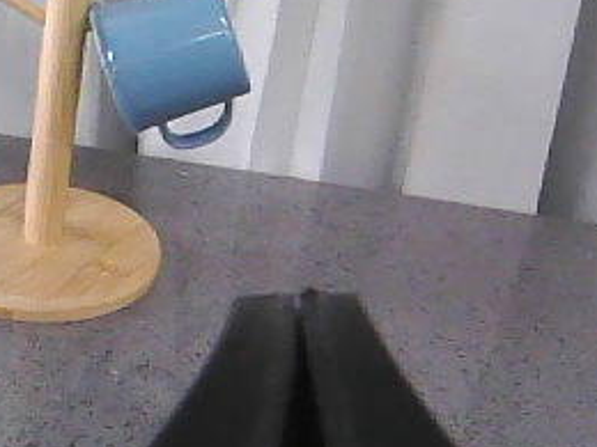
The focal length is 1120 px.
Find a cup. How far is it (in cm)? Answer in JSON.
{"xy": [166, 44], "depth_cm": 55.4}
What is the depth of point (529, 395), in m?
0.580
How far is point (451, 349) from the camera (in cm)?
60.7
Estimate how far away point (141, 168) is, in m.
0.740
